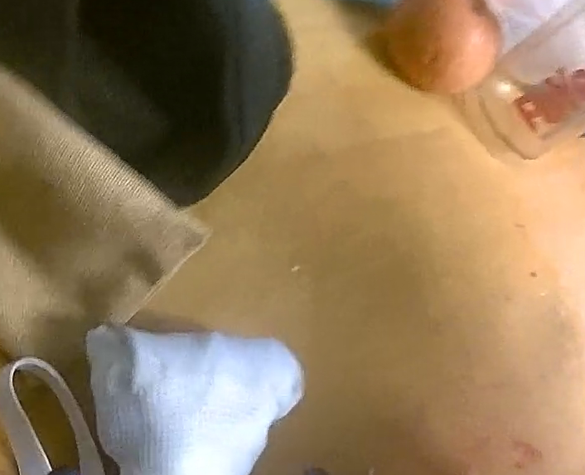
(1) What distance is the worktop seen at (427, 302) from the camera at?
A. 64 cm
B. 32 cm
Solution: B.
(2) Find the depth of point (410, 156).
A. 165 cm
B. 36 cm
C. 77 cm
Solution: B.
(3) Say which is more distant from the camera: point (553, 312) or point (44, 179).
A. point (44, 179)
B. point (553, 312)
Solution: B.
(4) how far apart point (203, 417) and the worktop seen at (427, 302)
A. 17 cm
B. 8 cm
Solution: A.
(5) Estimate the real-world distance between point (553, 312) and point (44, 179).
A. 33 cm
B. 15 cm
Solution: A.
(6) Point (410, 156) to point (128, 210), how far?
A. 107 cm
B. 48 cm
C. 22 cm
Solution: C.
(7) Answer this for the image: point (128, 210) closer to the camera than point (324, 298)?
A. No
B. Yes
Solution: B.
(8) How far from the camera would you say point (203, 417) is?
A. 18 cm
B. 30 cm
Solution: A.
